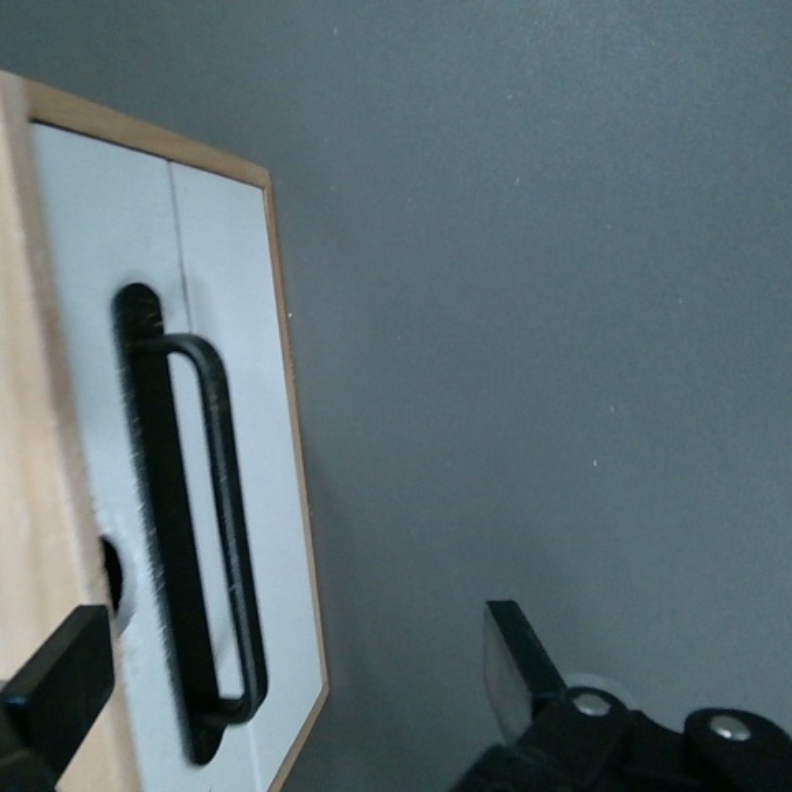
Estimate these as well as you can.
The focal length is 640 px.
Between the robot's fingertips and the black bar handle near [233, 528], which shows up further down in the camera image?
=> the robot's fingertips
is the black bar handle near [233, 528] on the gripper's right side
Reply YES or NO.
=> NO
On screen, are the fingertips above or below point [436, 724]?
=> above
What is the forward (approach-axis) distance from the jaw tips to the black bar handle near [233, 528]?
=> 3 in
